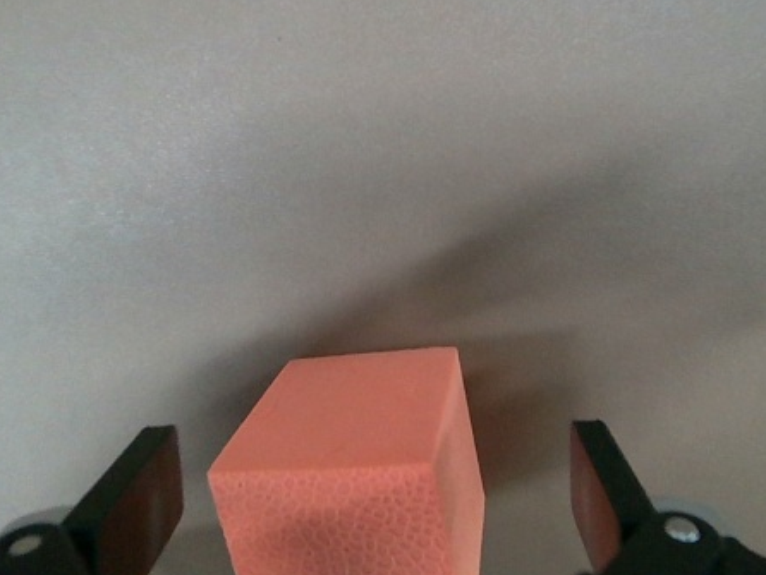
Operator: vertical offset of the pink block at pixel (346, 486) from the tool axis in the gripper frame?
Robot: down 1.4 cm
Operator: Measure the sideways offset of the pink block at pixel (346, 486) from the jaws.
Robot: left 0.8 cm
